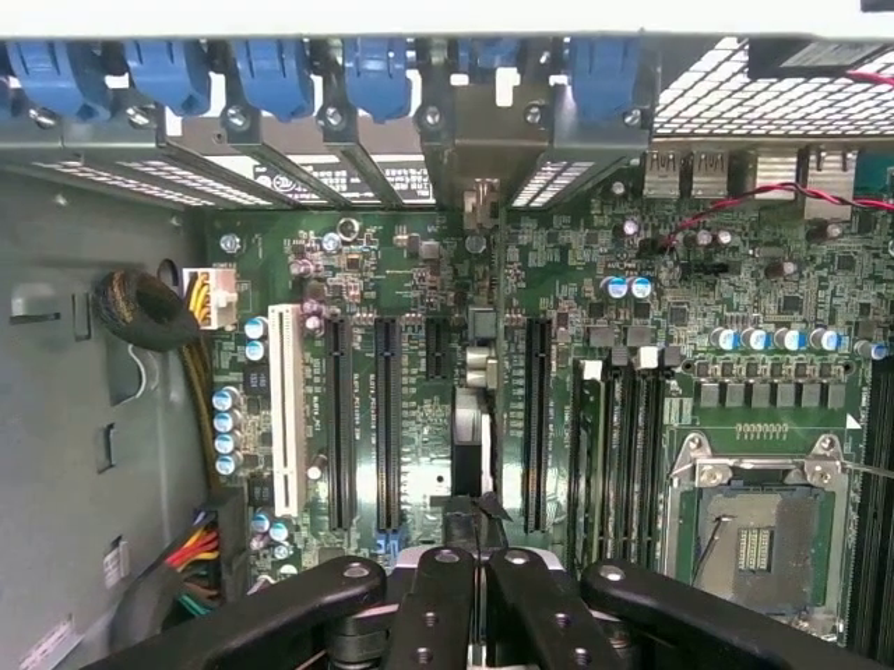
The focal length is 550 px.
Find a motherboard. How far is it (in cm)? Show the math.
Location: (660, 404)
Opposite edges: (213, 355), (863, 427)
Size in the image = √((863 − 213)² + (427 − 355)²) = 654 px
Real size ≈ 27.4 cm
Depth = focal length × real size ÷ size in the image = 550 × 27.4 ÷ 654 = 23.0 cm
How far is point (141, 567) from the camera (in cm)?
19.4
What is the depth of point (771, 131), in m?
0.18
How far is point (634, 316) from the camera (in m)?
0.23
